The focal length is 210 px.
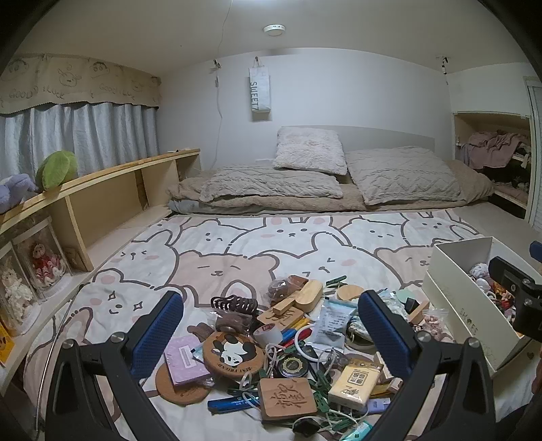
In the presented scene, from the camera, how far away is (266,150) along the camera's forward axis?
1264 millimetres

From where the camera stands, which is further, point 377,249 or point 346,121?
point 346,121

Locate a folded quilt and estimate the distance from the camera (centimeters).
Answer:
(271, 186), 93.7 centimeters

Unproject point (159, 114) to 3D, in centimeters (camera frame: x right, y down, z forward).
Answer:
(-79.6, -85.7, 118.4)

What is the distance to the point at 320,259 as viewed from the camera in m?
0.57

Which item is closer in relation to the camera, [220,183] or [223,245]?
[223,245]

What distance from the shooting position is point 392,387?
0.19 metres

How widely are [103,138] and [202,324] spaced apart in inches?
41.61

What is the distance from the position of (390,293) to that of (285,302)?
232 mm

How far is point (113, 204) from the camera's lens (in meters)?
0.82

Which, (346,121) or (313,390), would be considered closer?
(313,390)

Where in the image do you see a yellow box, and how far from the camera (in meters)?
[353, 382], 0.206 meters

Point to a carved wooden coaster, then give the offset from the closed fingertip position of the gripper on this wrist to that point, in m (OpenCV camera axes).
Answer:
(287, 397), offset (0.025, 0.181, 0.080)

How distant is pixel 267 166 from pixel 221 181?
10.86 inches

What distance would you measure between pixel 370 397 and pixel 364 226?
0.62 meters

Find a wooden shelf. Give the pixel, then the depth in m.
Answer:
[112,190], 0.804 m

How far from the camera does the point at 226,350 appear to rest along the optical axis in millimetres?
277

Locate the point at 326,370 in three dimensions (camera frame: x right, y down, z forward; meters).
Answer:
(0.086, 0.206, 0.255)

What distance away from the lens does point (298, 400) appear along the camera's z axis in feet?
0.68

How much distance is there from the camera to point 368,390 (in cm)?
18.6

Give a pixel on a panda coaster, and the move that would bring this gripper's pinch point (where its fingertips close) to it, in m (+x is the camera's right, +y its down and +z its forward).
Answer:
(233, 353), offset (-0.053, 0.148, 0.145)

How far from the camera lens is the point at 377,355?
25.4 cm
